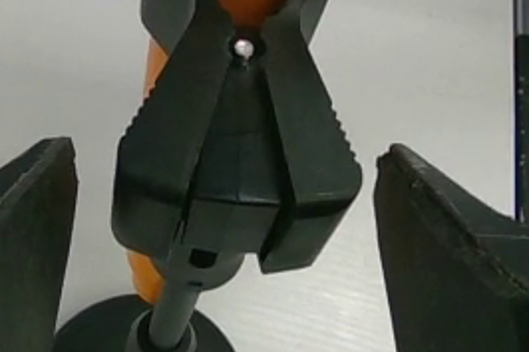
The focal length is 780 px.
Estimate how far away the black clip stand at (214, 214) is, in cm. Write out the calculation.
Real span ≈ 3.5 cm
Opposite edges: (114, 194), (328, 238)
Span in pixels = sqrt((328 - 114)^2 + (238 - 194)^2) = 218 px
Distance = focal length * real span / span in pixels = 780 * 3.5 / 218 = 12.5 cm
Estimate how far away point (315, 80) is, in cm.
13.0
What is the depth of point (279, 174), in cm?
12.1
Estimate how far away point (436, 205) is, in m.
0.109
